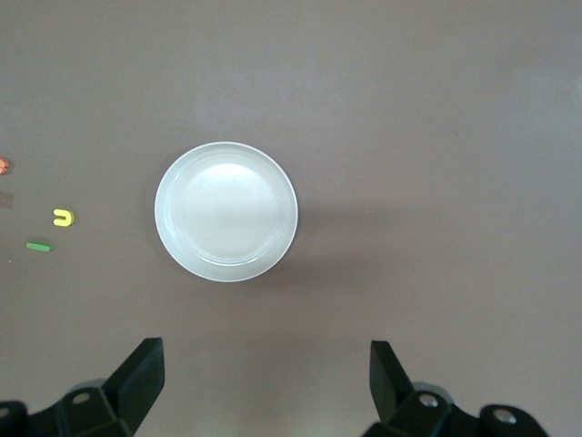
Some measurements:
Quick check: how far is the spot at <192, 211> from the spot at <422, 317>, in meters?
0.39
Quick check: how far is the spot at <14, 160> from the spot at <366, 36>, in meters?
0.52
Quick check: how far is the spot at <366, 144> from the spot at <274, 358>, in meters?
0.36
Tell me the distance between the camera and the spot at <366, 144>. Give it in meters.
0.50
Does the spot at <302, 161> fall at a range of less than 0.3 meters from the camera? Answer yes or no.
no
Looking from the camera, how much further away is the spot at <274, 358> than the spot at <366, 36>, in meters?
0.09
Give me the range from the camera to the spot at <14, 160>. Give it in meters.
0.49
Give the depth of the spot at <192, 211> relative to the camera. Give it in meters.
0.51
